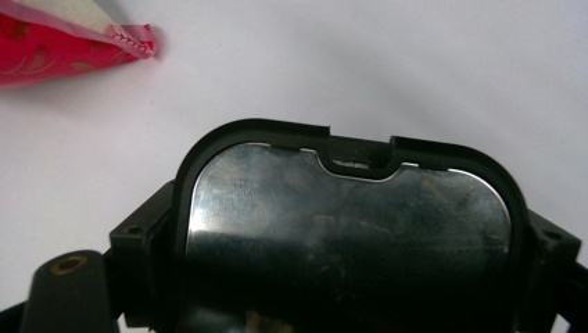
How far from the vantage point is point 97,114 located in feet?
0.536

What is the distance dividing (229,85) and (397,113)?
0.289ft

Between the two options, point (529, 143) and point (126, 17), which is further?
point (126, 17)

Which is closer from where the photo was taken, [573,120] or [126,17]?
[573,120]

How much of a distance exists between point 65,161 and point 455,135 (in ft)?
0.673

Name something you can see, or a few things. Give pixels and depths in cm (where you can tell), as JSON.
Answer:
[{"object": "black-rimmed container", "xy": [347, 235]}, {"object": "snack bag", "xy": [63, 45], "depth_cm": 13.1}]

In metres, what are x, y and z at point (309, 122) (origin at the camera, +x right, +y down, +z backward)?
(0.009, -0.023, -0.155)

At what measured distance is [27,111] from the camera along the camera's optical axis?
0.166 metres

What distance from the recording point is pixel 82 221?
15.9 cm

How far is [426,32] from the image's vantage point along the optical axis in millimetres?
154

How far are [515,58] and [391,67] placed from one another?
6.1cm

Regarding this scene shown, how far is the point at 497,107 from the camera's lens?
0.149 m

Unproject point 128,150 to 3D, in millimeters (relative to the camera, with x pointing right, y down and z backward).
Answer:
(-88, -9, -161)

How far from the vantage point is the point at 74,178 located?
0.161 metres

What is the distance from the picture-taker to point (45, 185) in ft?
0.532

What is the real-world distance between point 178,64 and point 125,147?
0.174 ft

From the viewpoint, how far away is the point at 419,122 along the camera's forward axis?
15.1 cm
